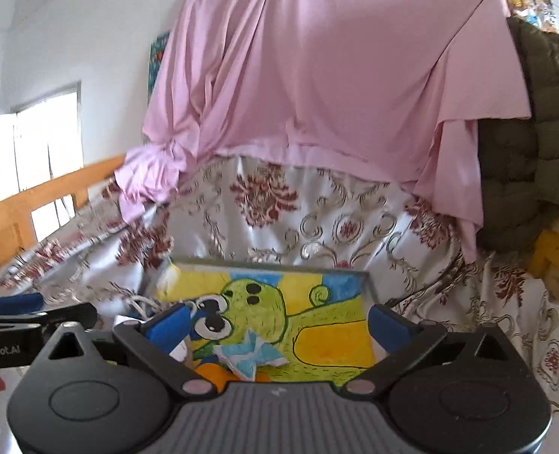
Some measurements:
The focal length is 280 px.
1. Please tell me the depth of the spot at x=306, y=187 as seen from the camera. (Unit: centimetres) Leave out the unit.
60.7
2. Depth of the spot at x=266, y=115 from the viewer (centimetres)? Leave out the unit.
85.2
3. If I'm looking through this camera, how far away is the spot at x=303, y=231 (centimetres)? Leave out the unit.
53.5
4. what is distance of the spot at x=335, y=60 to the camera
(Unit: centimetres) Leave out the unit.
77.4
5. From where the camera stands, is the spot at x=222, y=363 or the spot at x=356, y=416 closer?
spot at x=356, y=416
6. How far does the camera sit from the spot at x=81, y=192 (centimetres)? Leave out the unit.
56.4
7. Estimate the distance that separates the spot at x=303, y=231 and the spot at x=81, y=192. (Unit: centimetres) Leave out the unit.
54.8
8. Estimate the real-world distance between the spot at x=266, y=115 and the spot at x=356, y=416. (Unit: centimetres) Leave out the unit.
90.2
